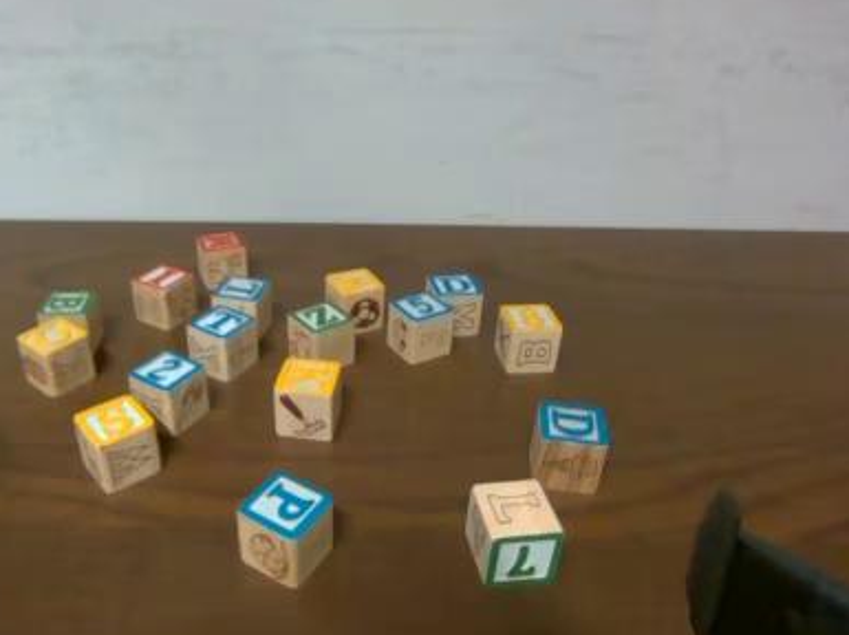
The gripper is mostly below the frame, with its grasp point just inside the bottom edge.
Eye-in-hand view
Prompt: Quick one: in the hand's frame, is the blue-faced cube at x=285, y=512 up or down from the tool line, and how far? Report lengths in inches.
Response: Down by 4.3 inches

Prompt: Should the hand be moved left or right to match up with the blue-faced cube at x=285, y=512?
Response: Left

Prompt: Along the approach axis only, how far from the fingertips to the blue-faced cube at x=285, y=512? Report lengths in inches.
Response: Roughly 6.4 inches

